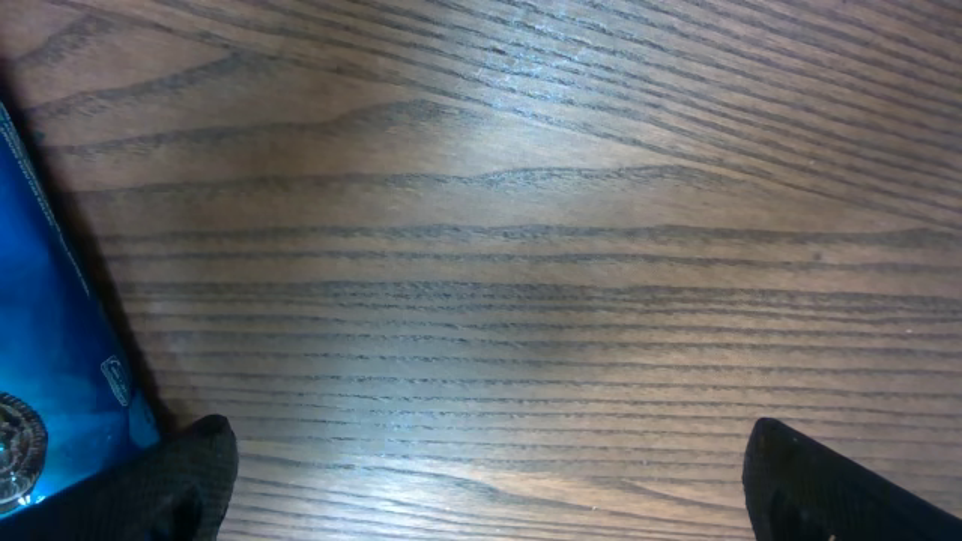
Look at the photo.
[INFO] measured fingertip distance to the blue Oreo pack @ column 75, row 412 (cm): 10.7
